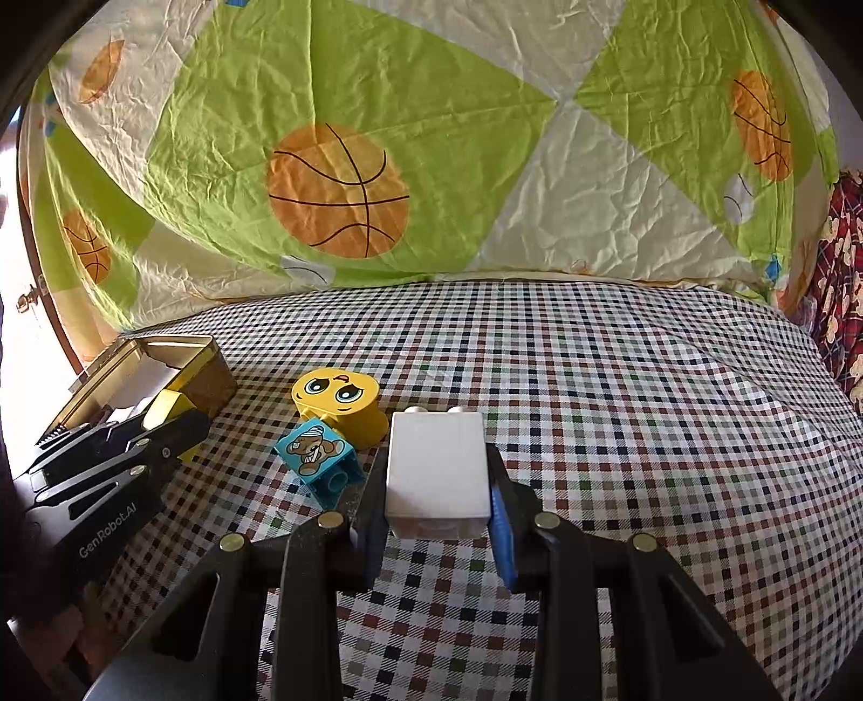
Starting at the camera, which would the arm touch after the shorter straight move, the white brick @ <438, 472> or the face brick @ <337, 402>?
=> the white brick
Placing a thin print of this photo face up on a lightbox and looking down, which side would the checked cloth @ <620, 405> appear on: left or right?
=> right
